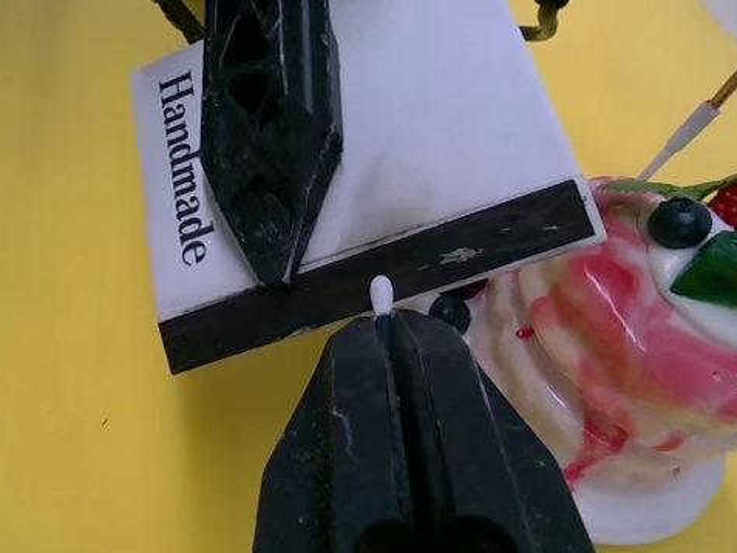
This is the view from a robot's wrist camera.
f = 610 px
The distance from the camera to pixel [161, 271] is 0.126 m.
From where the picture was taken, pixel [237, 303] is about 0.119 m away.
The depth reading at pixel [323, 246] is 0.117 m.
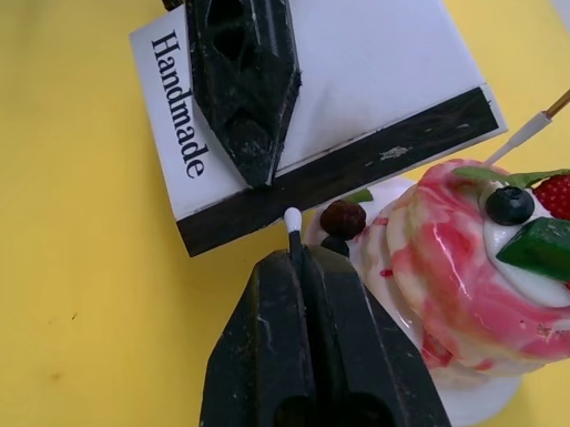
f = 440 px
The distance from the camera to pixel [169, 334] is 0.173 m.
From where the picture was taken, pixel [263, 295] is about 0.072 m away.
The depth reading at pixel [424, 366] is 0.065 m.
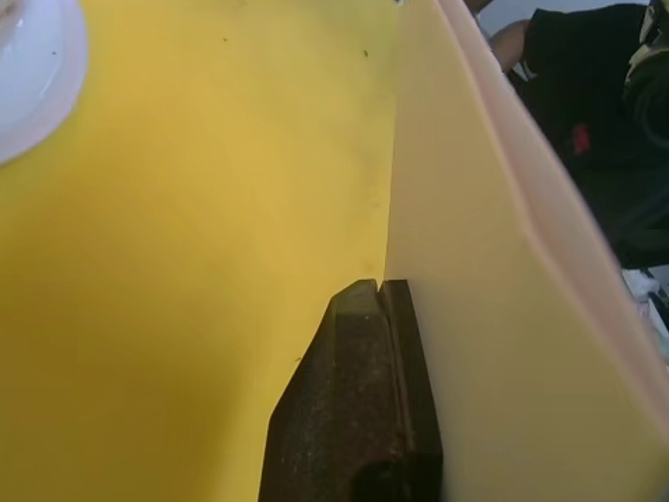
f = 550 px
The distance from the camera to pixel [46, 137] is 0.136 m.
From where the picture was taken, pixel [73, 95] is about 0.136 m away.
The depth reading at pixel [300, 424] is 0.061 m.
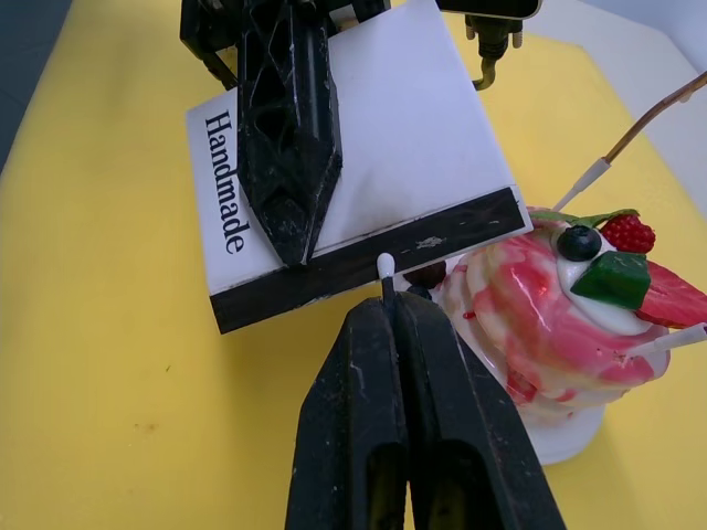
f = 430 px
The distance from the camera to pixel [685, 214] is 0.375 m.
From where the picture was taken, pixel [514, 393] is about 0.176 m away.
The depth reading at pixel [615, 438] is 0.218 m.
